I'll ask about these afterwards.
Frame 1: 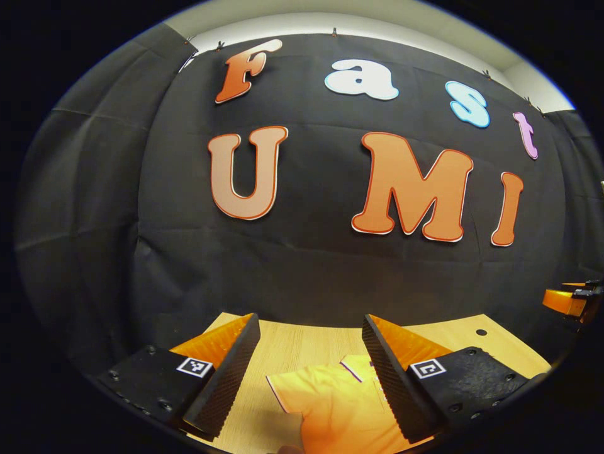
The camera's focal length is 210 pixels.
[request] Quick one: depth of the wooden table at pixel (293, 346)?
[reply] 48.2 centimetres
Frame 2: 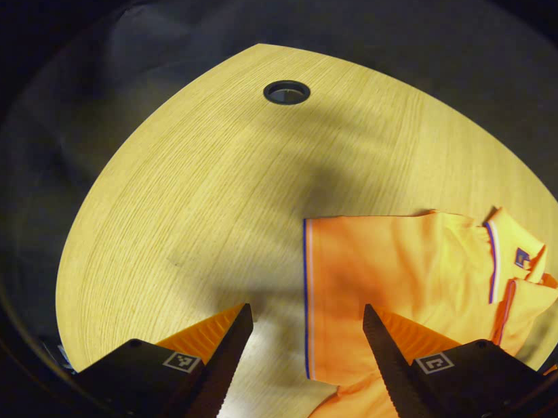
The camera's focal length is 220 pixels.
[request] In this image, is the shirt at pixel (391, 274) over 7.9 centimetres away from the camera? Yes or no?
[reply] yes
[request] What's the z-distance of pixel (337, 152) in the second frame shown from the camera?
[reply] 20.3 centimetres
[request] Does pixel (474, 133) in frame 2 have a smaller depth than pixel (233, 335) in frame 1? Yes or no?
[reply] no
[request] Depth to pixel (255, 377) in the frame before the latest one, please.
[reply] 34.6 centimetres
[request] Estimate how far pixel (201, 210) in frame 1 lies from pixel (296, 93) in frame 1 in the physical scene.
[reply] 53.2 centimetres
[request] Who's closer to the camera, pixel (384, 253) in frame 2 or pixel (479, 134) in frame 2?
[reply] pixel (384, 253) in frame 2
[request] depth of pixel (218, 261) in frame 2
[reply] 17.2 centimetres
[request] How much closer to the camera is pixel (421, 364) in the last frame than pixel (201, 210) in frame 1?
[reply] 55.4 centimetres
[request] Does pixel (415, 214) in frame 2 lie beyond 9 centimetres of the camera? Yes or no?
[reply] yes
